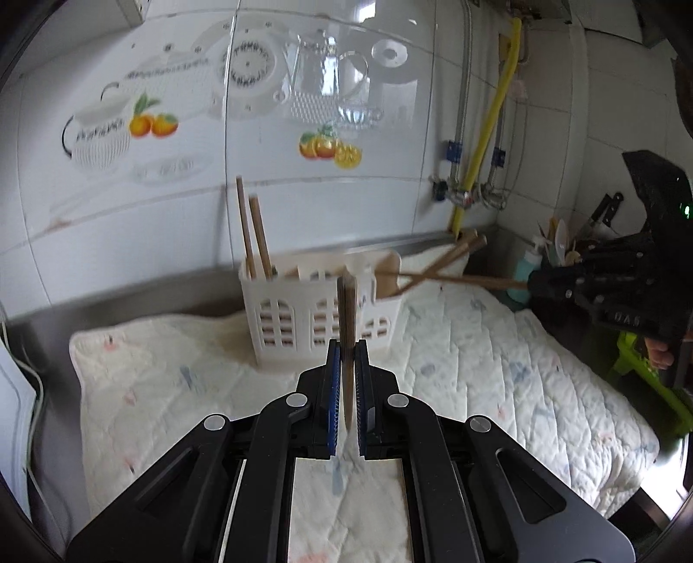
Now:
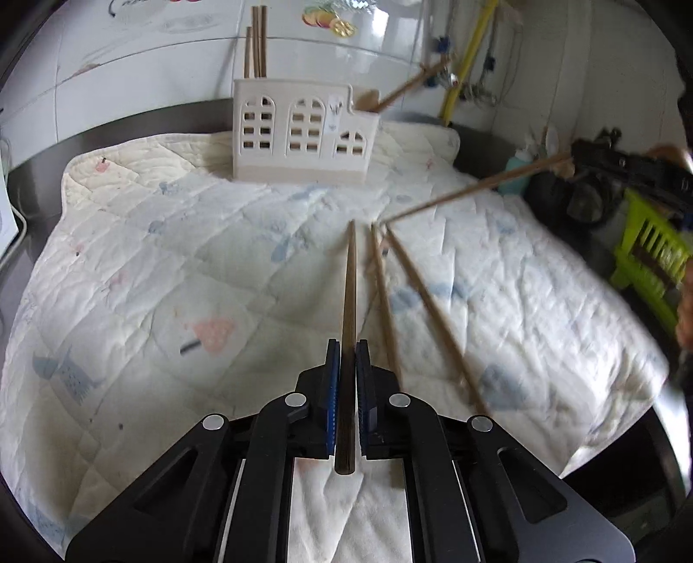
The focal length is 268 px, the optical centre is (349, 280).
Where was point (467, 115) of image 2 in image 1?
[474, 215]
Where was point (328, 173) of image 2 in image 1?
hidden
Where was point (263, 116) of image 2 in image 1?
[281, 317]
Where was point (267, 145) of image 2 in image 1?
[290, 343]
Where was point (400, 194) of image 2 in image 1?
[423, 361]
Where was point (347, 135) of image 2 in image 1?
[371, 323]
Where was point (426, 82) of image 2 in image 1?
[436, 197]
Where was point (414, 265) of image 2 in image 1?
hidden
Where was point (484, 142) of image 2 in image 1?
[491, 234]
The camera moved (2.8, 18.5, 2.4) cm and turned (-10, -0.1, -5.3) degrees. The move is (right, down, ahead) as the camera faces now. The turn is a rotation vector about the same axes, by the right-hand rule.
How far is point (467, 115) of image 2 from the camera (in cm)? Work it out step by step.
Same point in image 1: (474, 215)
Lens distortion: too large to triangulate
Estimated depth ≈ 52.2 cm
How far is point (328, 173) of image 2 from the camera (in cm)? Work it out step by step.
Same point in image 1: hidden, so can't triangulate
Estimated depth ≈ 33.9 cm
